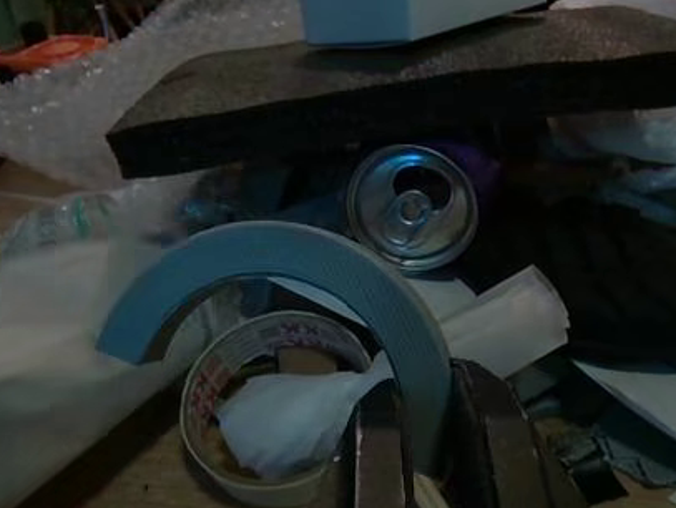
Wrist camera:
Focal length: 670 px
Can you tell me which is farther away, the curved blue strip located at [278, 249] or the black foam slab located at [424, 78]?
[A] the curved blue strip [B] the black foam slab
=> B
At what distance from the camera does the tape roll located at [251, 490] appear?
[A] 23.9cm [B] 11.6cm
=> A
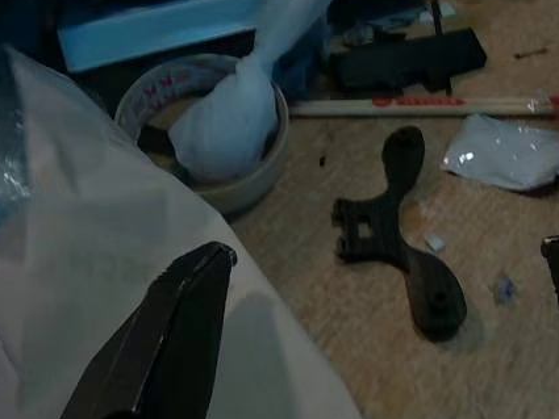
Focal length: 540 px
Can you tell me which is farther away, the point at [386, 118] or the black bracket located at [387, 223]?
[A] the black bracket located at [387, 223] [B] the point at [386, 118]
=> B
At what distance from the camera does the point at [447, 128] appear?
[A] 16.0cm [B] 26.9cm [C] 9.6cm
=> B
